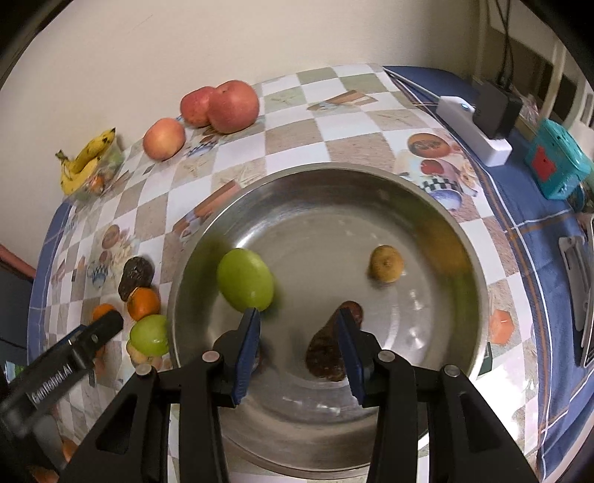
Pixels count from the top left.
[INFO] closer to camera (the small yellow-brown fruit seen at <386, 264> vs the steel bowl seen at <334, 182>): The small yellow-brown fruit
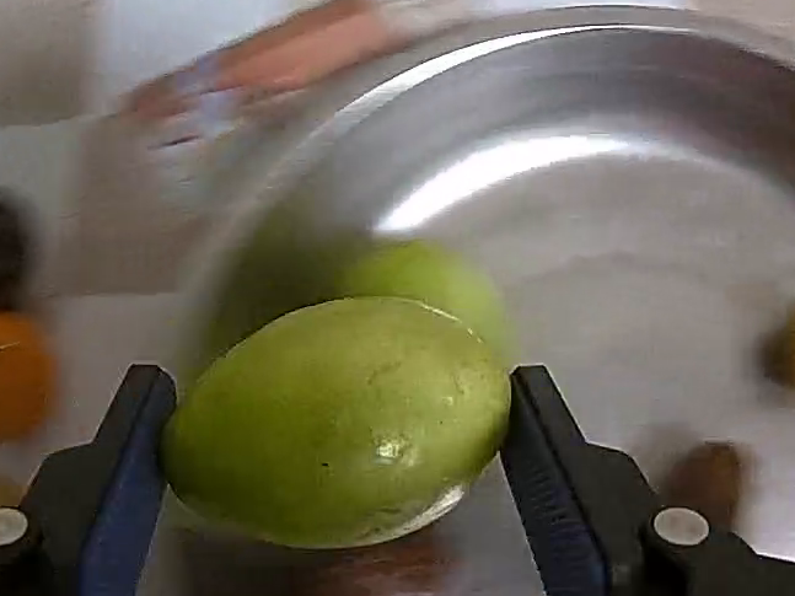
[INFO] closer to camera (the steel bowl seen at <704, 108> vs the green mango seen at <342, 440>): The green mango
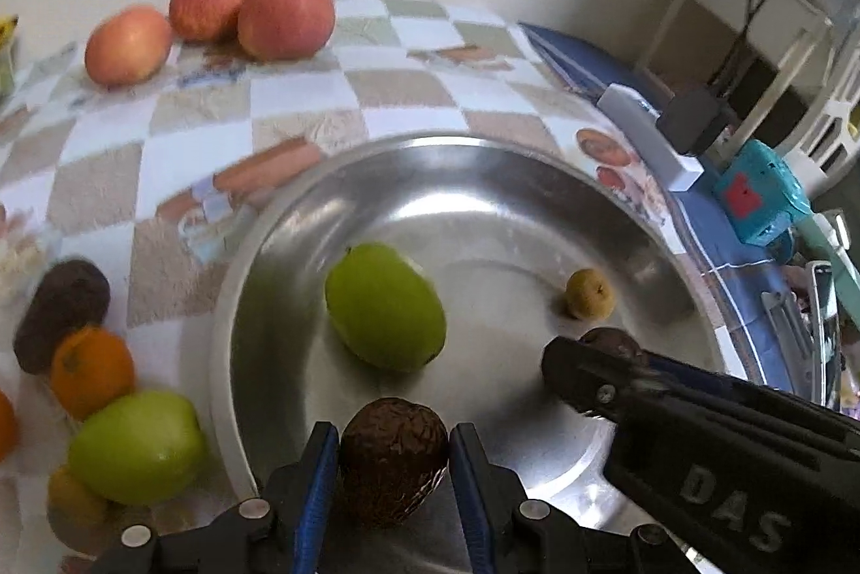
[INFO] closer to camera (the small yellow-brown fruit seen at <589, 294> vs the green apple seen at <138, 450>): The green apple
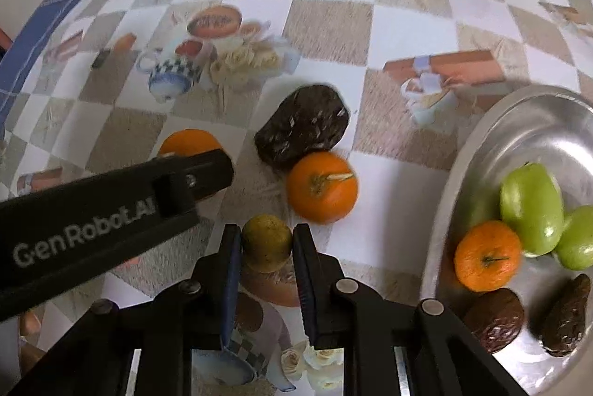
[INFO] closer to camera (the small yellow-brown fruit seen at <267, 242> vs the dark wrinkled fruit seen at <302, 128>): The small yellow-brown fruit
